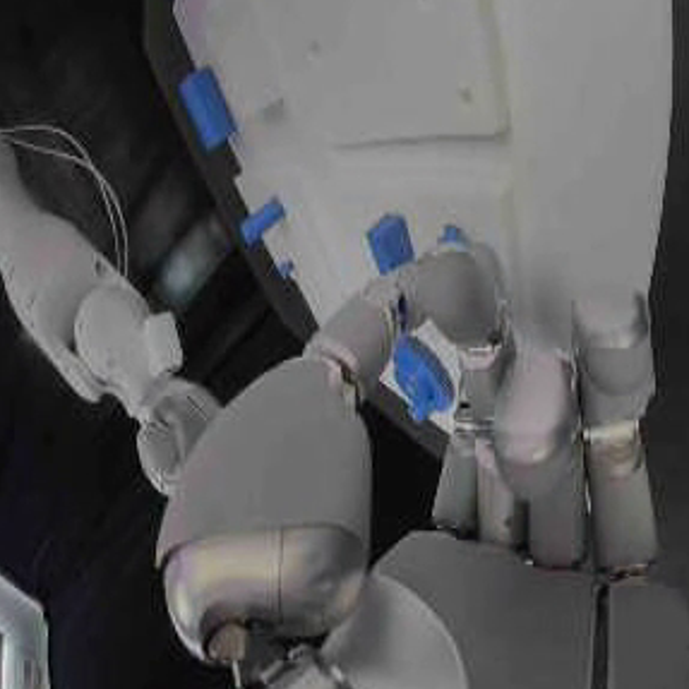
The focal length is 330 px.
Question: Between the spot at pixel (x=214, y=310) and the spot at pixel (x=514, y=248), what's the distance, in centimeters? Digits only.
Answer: 146.8

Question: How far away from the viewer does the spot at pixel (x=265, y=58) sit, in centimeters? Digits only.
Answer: 18.1

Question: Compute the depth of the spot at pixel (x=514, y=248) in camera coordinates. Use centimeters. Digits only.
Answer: 11.4

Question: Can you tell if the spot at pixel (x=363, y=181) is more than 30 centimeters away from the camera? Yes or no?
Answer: no

